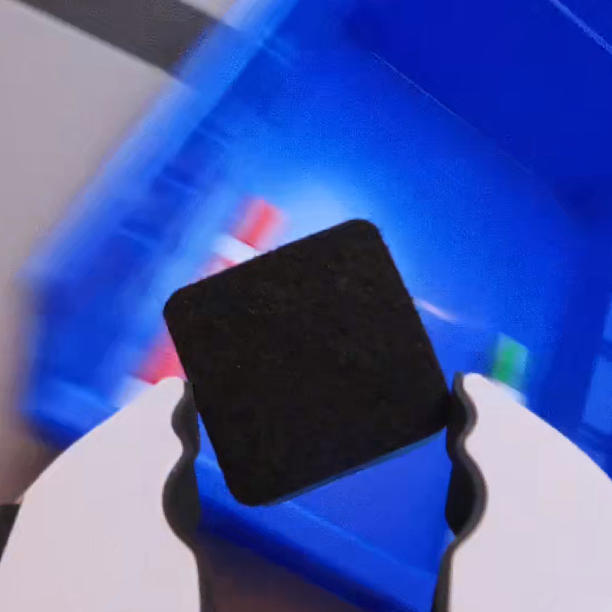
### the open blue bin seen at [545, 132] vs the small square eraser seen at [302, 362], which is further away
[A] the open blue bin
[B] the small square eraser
A

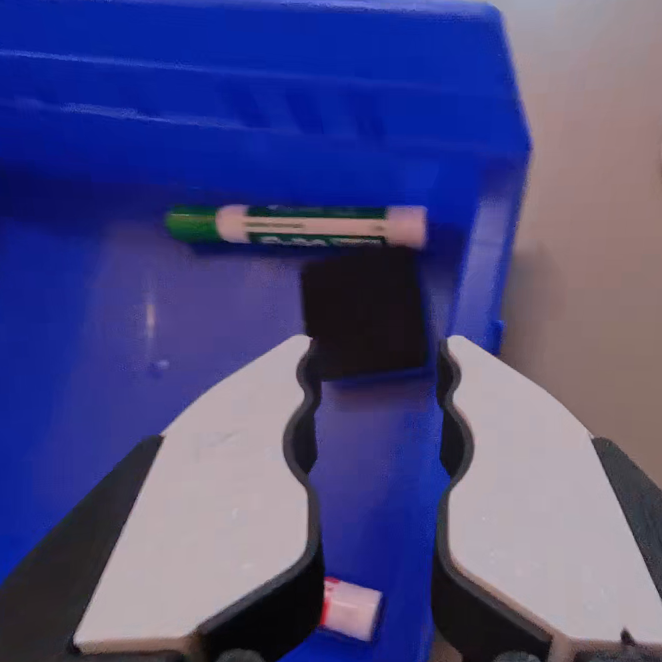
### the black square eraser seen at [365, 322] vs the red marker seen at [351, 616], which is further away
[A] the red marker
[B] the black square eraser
B

